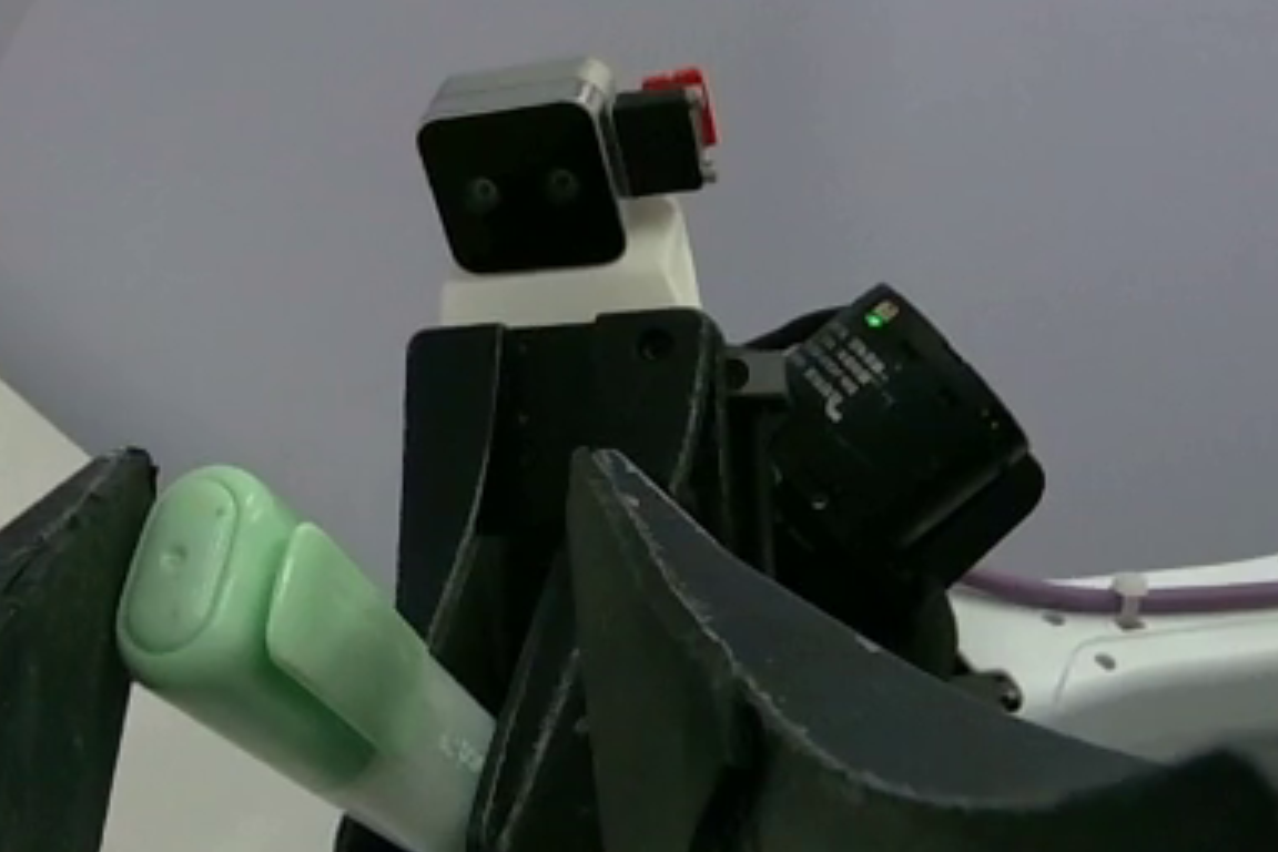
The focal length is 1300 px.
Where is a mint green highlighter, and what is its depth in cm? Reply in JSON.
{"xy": [254, 630], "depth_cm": 12.3}
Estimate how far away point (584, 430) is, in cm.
24.2
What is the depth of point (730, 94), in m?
0.782
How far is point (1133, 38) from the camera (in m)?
0.714
